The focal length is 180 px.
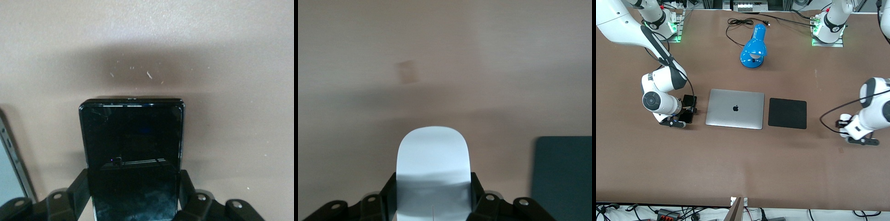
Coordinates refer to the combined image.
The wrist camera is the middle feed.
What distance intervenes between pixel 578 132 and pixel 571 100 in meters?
0.049

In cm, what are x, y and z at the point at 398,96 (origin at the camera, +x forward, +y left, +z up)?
(25.1, 6.8, 2.3)

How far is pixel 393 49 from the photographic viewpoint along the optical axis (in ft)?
0.779

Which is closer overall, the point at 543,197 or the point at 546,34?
the point at 546,34

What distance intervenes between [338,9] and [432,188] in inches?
9.76

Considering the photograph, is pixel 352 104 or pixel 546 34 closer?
pixel 546 34

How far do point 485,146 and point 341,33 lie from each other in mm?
252

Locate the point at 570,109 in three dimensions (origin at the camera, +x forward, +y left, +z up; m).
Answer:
(0.247, -0.174, 0.004)

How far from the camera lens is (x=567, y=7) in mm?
219

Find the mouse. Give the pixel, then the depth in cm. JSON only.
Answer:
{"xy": [433, 159], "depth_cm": 14.2}

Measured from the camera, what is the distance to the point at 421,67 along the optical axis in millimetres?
241

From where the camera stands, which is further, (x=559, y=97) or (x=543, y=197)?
(x=543, y=197)

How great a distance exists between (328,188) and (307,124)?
10.9 cm

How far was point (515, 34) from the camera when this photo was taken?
228 millimetres

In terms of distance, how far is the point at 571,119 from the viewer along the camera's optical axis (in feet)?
0.820

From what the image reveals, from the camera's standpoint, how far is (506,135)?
0.258m

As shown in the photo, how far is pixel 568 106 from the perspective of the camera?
0.807ft

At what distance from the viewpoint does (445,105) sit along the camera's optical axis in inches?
9.92
